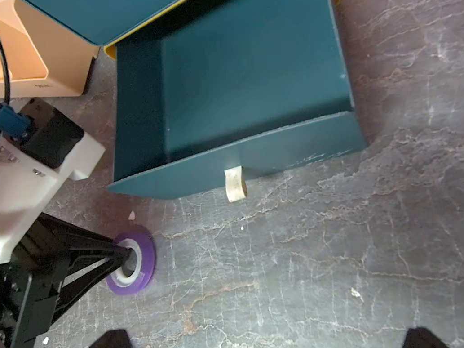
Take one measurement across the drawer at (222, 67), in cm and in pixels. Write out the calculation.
Real span ≈ 18.6 cm
Opposite edges: (118, 94), (338, 38)
Span in pixels = √((338 - 118)² + (94 - 38)²) = 227 px
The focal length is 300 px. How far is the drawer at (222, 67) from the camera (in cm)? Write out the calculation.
Depth = focal length × real span / span in pixels = 300 × 18.6 / 227 = 24.6 cm
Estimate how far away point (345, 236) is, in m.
0.21
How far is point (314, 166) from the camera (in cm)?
23.0
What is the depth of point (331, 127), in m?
0.17
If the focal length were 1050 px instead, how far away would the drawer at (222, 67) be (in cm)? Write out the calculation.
Depth = focal length × real span / span in pixels = 1050 × 18.6 / 227 = 86.0 cm
